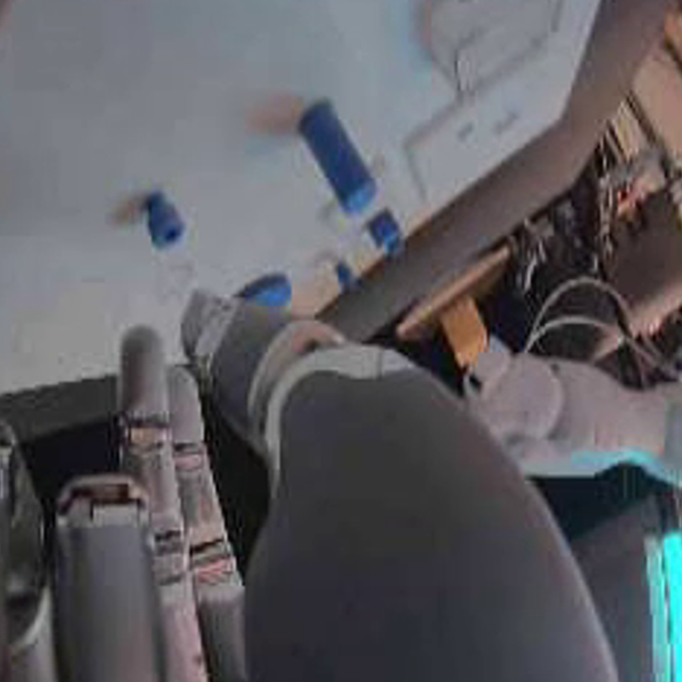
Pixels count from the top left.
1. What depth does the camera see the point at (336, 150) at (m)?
0.156 m from the camera.
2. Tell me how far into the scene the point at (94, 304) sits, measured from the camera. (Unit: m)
The camera is 0.182 m from the point at (94, 304).
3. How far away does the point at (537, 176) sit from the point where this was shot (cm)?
Roughly 51.5 cm.
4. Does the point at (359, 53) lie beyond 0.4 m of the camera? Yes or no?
No
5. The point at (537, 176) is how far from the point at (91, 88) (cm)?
Around 55.4 cm, point to point.
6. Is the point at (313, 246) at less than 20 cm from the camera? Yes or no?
No
